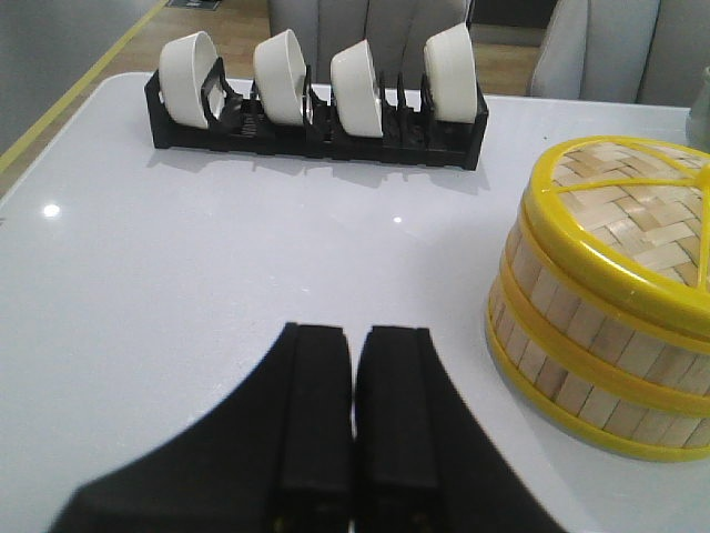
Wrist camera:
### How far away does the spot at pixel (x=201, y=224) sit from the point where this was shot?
56 cm

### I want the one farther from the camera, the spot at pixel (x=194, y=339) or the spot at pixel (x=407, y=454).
the spot at pixel (x=194, y=339)

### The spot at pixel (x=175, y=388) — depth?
41 cm

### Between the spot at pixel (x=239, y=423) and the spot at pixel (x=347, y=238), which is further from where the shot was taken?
the spot at pixel (x=347, y=238)

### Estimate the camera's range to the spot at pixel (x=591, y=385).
37 cm

